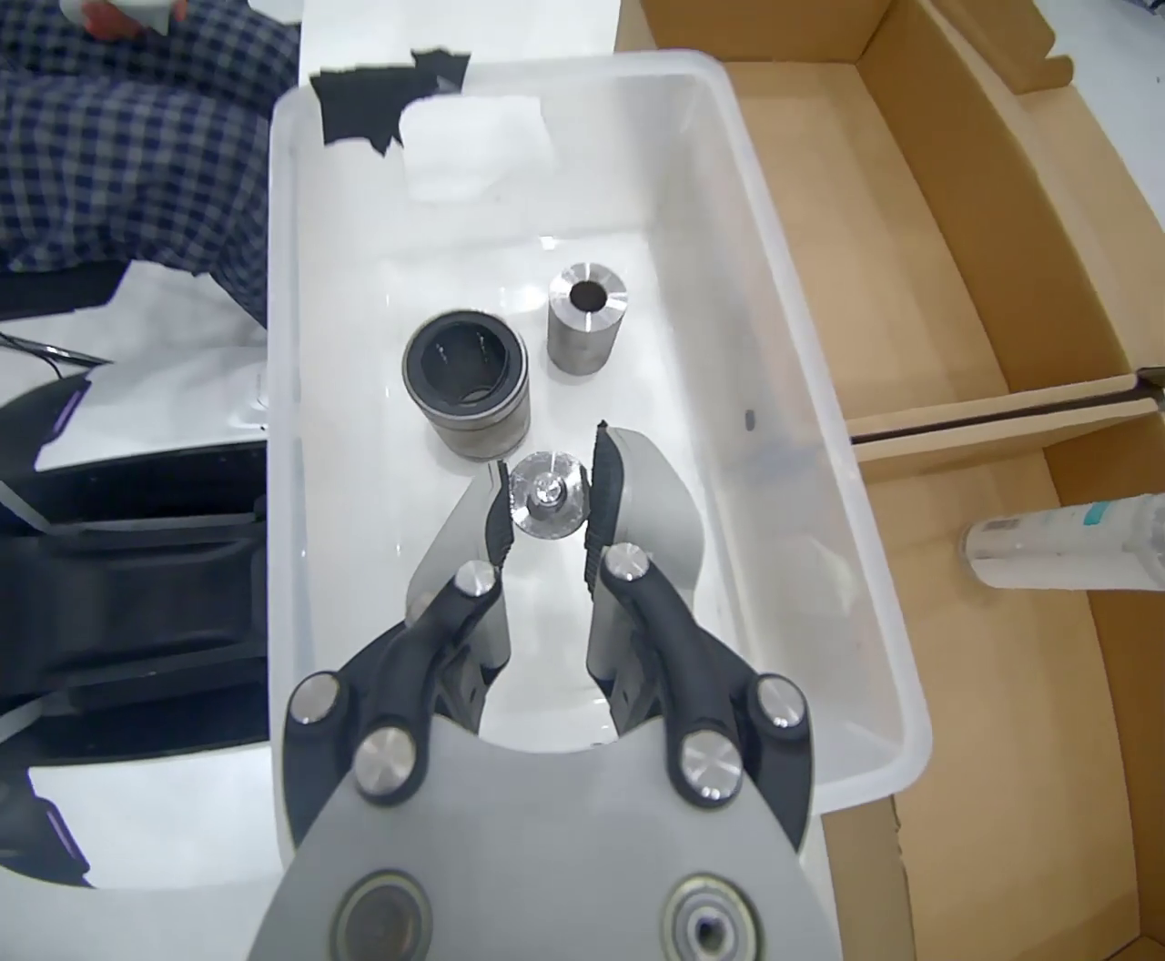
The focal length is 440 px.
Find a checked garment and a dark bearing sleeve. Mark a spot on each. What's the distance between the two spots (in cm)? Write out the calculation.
Checked garment: pixel (127, 119), depth ≈ 35.1 cm
Dark bearing sleeve: pixel (466, 381), depth ≈ 22.7 cm
Gap across the image ≈ 43.1 cm
Depth gap = 35.1 − 22.7 = 12.4 cm
Total distance = √(gap across the image² + depth gap²) = √(43.1² + 12.4²) = 44.8 cm
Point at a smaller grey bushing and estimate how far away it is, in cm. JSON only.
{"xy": [588, 313], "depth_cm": 20.6}
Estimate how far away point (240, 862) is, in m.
0.372
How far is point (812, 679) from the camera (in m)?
0.171
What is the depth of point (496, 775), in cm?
5.6
